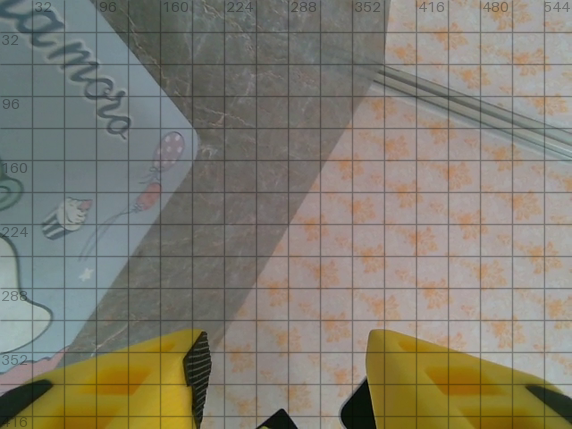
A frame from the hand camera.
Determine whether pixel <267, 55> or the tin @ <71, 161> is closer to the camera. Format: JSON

{"value": "tin @ <71, 161>"}

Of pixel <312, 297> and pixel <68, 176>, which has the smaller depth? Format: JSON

{"value": "pixel <68, 176>"}

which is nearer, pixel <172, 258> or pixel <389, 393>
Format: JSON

{"value": "pixel <389, 393>"}

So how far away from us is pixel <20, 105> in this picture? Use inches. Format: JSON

{"value_in": 3.2}

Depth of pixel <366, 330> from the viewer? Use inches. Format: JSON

{"value_in": 24.6}

